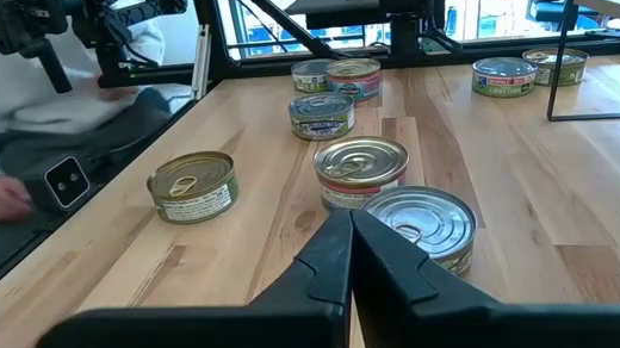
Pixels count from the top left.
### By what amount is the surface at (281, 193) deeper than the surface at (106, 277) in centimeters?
approx. 7.0 centimetres

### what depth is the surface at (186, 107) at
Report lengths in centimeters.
approx. 66.0 centimetres

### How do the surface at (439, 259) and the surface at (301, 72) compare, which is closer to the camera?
the surface at (439, 259)

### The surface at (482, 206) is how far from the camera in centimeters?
approx. 33.5 centimetres

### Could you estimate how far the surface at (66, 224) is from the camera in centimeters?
approx. 39.4 centimetres

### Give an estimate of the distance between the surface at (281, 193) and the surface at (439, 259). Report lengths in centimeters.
approx. 18.5 centimetres

